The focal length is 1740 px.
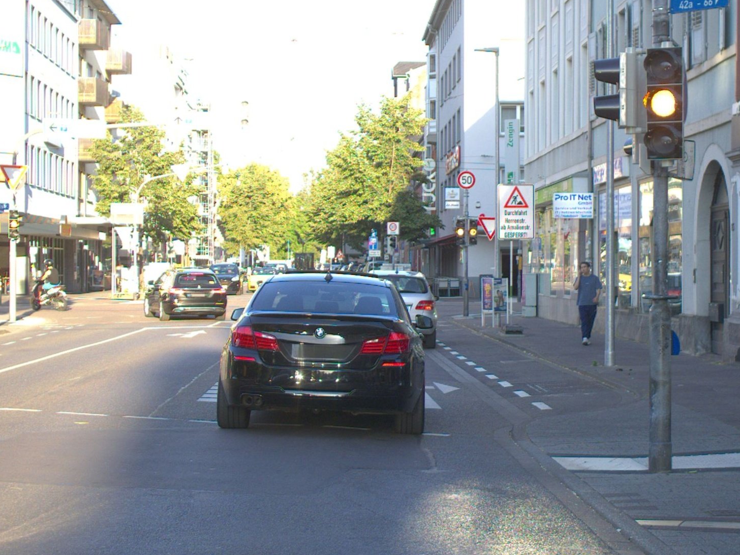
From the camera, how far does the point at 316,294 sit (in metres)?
14.7

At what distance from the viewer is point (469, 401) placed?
815 inches

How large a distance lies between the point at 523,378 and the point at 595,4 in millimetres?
21538

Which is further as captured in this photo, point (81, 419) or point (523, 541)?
point (81, 419)

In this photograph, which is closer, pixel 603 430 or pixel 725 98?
pixel 603 430

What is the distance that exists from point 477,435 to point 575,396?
519cm

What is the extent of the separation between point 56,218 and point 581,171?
1272 inches

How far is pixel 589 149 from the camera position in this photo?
45.2 metres

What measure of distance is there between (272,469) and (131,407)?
571 centimetres

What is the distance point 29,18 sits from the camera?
73986 millimetres

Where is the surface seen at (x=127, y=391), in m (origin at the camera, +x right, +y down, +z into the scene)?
(-2.83, 1.32, 20.30)

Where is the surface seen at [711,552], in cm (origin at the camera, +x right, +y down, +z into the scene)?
(180, 144, 920)

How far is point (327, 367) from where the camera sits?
48.0ft

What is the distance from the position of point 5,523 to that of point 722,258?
2195cm

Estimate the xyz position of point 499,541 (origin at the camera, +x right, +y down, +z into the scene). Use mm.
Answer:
(704, 1431, 9501)

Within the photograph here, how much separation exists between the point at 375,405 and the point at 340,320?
79cm

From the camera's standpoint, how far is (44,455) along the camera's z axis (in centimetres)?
1316

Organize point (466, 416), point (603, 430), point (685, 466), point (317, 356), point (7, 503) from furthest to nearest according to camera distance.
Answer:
point (466, 416) → point (603, 430) → point (317, 356) → point (685, 466) → point (7, 503)

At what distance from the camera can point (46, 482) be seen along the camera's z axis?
38.3 feet

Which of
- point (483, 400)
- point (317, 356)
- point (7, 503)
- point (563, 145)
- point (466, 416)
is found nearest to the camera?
point (7, 503)

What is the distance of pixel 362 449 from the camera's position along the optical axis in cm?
1436

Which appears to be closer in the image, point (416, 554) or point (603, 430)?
point (416, 554)

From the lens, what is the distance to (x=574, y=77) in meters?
48.2
